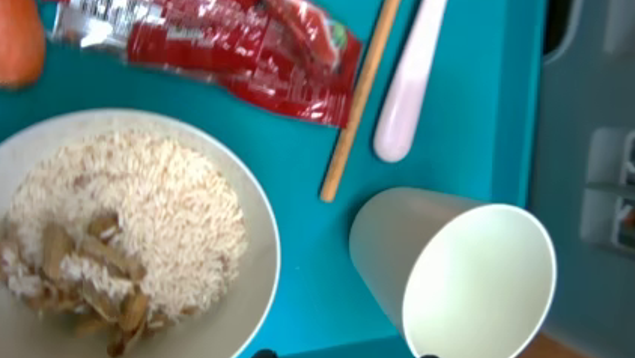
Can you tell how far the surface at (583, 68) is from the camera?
Around 24cm
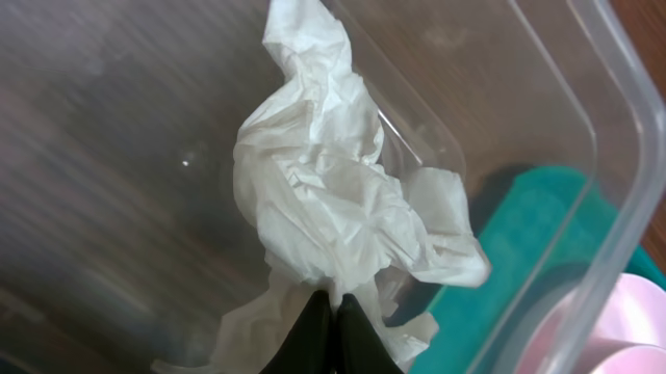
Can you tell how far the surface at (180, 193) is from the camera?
Around 15cm
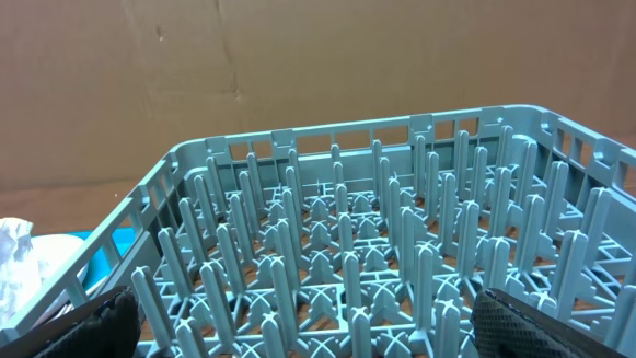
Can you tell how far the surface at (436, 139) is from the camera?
Around 50cm
